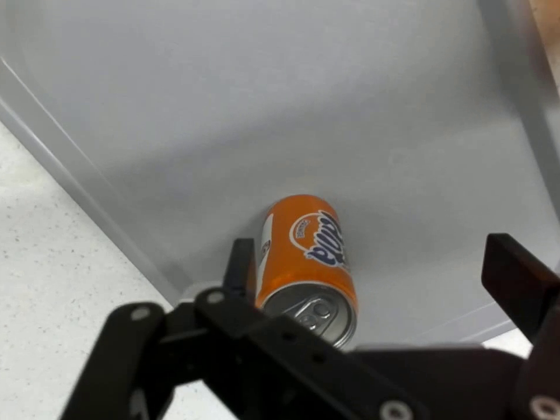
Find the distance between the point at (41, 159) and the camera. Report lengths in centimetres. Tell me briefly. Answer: I'd estimate 28.3 cm.
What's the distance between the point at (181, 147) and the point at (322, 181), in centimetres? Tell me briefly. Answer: Roughly 10.1 cm.
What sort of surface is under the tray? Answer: The tray rests on a white surface with small dark speckles.
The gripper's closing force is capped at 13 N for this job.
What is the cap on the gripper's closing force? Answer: 13 N
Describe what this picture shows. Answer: A black gripper is reaching over a grey tray that holds an orange soda can lying on its side.
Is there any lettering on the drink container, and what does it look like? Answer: Yes, it has dark blue lettering with a white outline.
